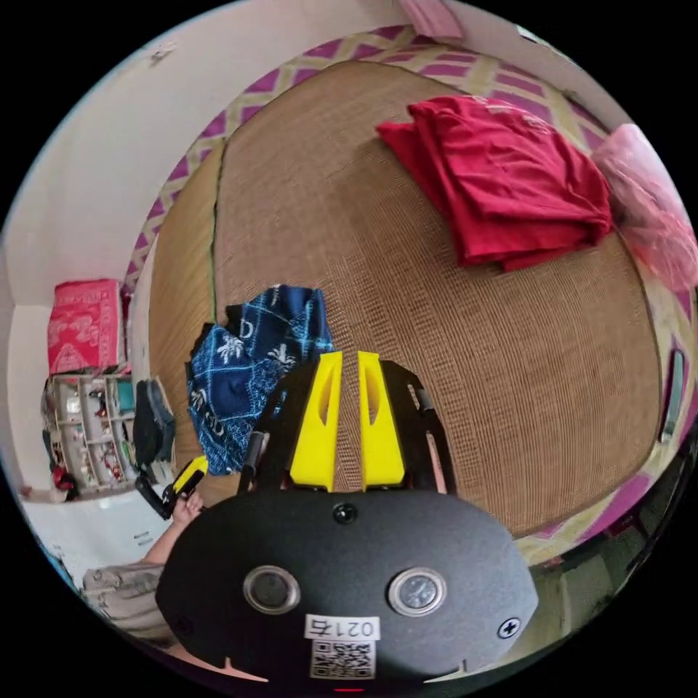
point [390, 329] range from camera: 273 mm
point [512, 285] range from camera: 208 mm
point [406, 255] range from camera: 267 mm
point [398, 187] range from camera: 270 mm
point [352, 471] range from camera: 291 mm
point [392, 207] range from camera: 275 mm
